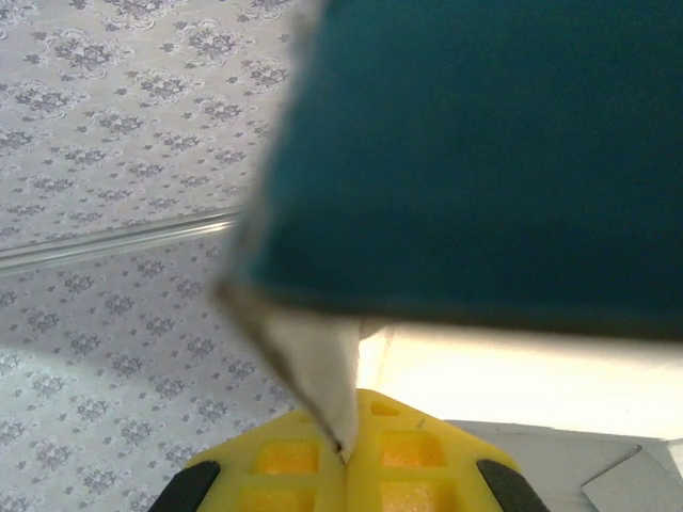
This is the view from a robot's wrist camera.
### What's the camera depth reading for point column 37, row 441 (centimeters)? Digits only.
68.9

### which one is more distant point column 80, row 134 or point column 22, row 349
point column 22, row 349

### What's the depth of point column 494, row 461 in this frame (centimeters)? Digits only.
6.2

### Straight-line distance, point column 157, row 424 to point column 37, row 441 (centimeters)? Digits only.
18.8

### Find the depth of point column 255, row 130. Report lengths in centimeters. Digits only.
62.7

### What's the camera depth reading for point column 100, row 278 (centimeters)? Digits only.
78.7

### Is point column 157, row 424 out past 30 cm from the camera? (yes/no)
Yes

